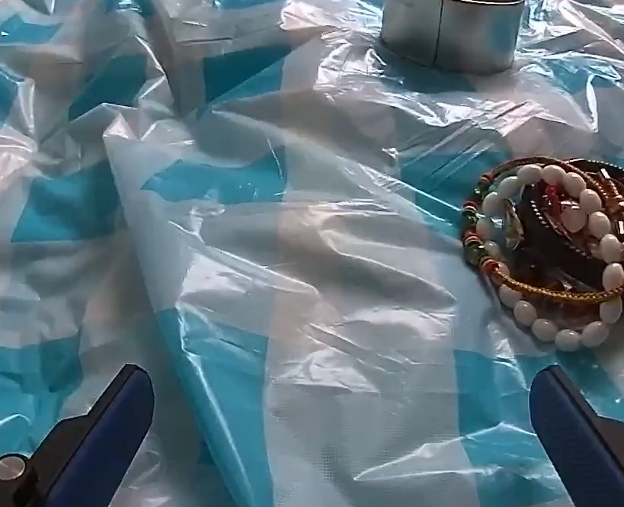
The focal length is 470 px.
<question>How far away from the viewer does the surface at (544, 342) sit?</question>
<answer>5.8 inches</answer>
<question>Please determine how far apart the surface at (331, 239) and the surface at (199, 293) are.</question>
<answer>2.0 inches</answer>
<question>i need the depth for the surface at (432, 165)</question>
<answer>8.3 inches</answer>
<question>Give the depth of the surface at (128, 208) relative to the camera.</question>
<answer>6.5 inches</answer>
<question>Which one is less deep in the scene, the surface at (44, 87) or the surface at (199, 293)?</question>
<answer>The surface at (199, 293)</answer>
